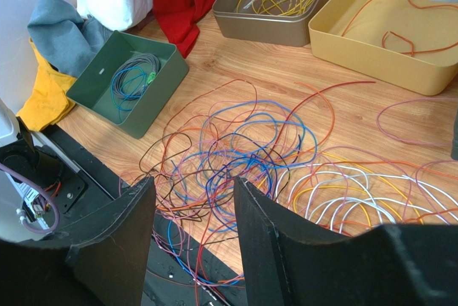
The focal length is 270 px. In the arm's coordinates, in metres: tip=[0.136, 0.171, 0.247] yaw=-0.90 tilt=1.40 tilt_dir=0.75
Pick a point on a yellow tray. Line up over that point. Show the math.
Yellow tray: pixel (434, 26)
Where the gripper would land: (271, 250)
Offset right in the picture ≈ 0.258 m
Offset up in the picture ≈ 0.272 m
Picture right, in the arm's axes = (cos(yaw), sin(yaw)) = (cos(-0.90), sin(-0.90)) = (0.622, -0.783)
Picture up, in the arm's axes = (-sin(yaw), cos(yaw)) = (0.783, 0.622)
Move = offset right · picture right + offset up · picture up = 0.258 · (0.622, -0.783) + 0.272 · (0.783, 0.622) = (0.373, -0.033) m
Goal = tip + move = (0.136, 0.171) + (0.373, -0.033) = (0.509, 0.138) m
Length of the move = √(0.373² + (-0.033)²) = 0.374 m
Lined up to begin with (within 0.02 m)? 0.374 ≥ 0.02, so no
